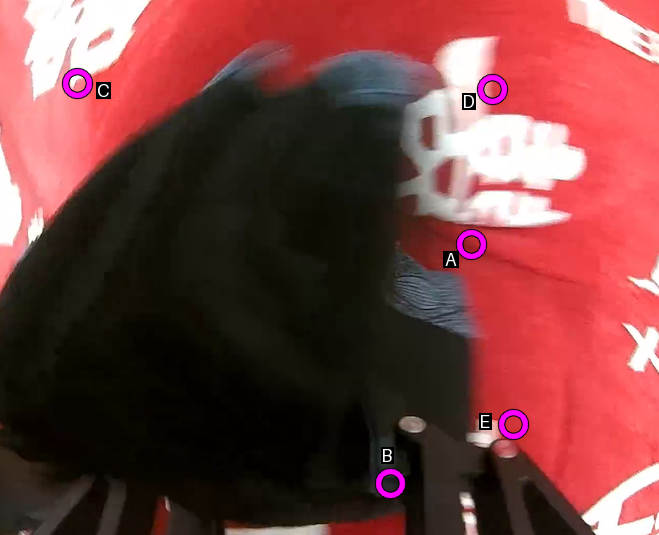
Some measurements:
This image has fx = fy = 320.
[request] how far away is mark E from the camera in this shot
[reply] About 7.6 in
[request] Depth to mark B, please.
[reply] About 2.8 in
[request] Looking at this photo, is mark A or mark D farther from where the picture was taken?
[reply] Mark A
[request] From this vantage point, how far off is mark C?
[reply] About 9.6 in
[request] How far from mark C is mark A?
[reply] About 18.7 in
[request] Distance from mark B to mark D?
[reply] About 9.9 in
